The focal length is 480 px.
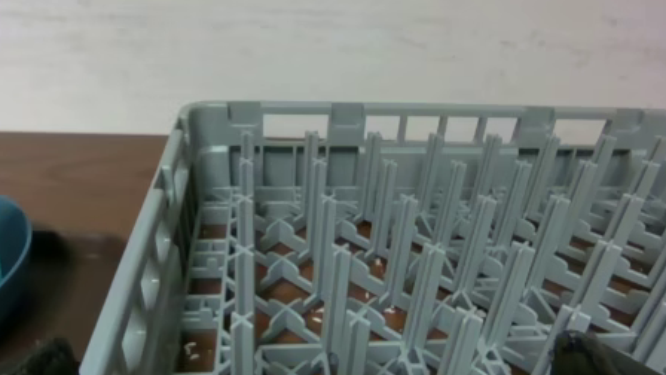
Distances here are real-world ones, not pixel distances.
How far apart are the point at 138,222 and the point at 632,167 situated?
0.459 metres

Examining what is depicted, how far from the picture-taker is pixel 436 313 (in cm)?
33.3

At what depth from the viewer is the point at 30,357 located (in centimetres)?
7.7

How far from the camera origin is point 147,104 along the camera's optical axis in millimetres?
577

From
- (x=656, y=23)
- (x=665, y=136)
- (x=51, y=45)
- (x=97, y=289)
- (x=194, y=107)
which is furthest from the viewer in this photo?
(x=656, y=23)

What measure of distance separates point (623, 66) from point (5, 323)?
68.7cm

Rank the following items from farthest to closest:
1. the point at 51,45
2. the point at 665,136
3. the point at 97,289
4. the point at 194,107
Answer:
the point at 51,45, the point at 665,136, the point at 194,107, the point at 97,289

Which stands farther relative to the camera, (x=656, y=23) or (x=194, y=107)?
(x=656, y=23)

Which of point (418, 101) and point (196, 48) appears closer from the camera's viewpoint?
point (196, 48)

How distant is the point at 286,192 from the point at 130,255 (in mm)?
223

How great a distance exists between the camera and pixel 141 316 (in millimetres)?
235

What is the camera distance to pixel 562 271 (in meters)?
0.392

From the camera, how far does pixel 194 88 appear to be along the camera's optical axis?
574 mm

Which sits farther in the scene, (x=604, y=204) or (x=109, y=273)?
(x=604, y=204)

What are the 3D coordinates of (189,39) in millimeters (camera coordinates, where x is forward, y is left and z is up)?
(546, 165, 169)

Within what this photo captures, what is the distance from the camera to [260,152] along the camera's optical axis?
1.407 feet

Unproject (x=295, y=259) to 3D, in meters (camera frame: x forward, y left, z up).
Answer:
(0.384, 0.031, -0.058)

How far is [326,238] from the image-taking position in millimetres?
355

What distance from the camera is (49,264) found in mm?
370

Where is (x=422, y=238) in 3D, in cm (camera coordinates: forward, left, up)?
(41.6, -7.6, -4.4)

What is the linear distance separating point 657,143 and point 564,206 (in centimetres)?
19.1

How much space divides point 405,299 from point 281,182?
0.536 ft

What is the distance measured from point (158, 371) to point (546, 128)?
15.50 inches
